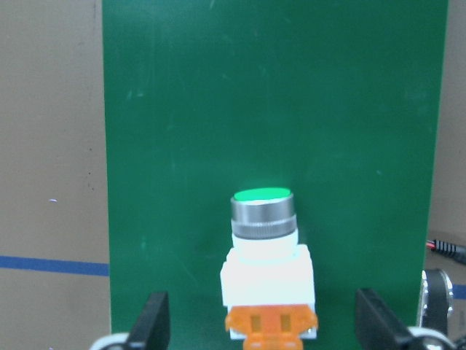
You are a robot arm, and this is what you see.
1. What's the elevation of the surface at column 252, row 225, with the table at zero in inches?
0.8
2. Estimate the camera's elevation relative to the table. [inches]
5.9
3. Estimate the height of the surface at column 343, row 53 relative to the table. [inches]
0.0
